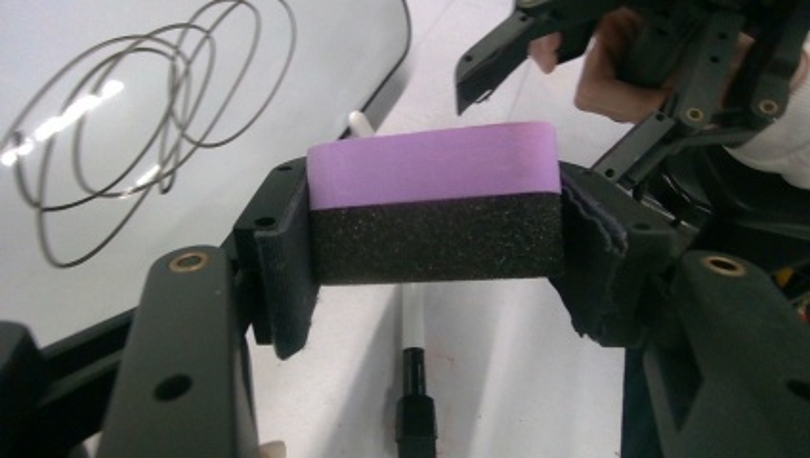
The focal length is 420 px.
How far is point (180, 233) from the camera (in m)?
0.150
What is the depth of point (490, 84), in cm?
17.3
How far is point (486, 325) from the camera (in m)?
0.219
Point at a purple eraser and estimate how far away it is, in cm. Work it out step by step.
Location: (480, 161)
Edge pixels: (307, 174), (557, 155)
Span in pixels = √((557 - 307)² + (174 - 155)²) = 251 px
Real span ≈ 5.6 cm
Depth = focal length · real span / span in pixels = 420 · 5.6 / 251 = 9.4 cm
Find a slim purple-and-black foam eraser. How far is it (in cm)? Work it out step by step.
Location: (434, 203)
Edge pixels: (310, 209), (558, 198)
Span in pixels = √((558 - 310)² + (209 - 198)²) = 248 px
Real span ≈ 5.6 cm
Depth = focal length · real span / span in pixels = 420 · 5.6 / 248 = 9.5 cm
